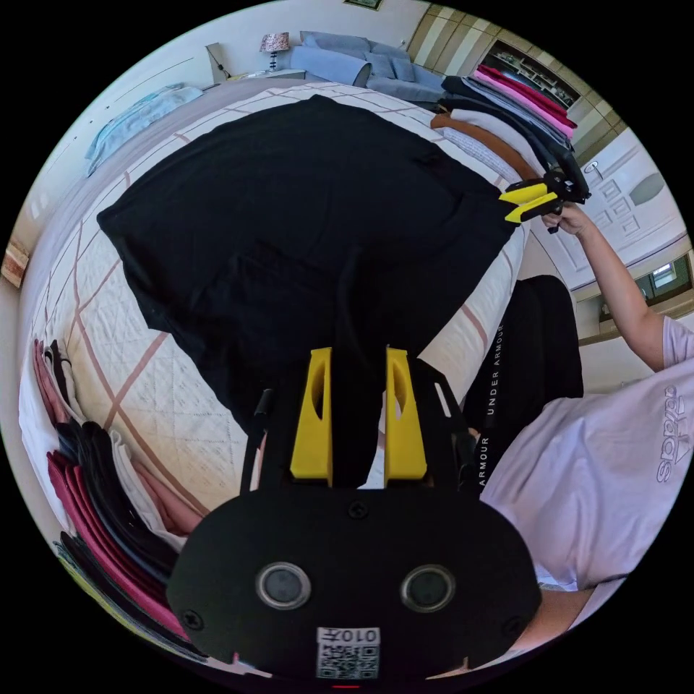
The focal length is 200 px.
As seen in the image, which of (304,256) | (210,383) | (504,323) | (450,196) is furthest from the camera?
(504,323)

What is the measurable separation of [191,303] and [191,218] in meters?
0.147

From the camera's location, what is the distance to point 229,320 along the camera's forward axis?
178 mm

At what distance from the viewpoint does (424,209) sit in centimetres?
24.0

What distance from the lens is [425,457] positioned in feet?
0.210

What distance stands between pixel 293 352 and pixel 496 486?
0.401 m

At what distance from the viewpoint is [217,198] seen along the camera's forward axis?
0.654ft

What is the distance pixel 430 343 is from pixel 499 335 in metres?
0.298

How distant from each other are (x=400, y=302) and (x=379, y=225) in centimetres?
10.9

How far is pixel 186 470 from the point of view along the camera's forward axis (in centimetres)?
15.0

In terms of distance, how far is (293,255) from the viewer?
20.1 centimetres

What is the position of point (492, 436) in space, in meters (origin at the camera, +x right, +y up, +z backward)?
(0.282, -0.162, -0.318)

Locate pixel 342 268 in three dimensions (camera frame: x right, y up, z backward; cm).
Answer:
(-0.7, 9.2, -20.7)

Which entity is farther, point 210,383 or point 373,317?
point 373,317

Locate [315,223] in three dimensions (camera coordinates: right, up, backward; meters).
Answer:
(-0.041, 0.158, -0.213)

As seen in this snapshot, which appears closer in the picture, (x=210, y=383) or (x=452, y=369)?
(x=210, y=383)

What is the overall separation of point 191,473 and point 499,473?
0.463m

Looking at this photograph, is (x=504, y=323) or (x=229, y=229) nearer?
(x=229, y=229)

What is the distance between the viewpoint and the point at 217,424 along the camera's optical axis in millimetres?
166

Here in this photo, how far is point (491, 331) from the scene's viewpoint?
0.272 m

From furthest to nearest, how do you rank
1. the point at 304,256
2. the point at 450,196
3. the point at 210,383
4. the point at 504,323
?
1. the point at 504,323
2. the point at 450,196
3. the point at 304,256
4. the point at 210,383

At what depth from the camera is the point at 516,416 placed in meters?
0.302

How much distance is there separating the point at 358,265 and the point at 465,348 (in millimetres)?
168
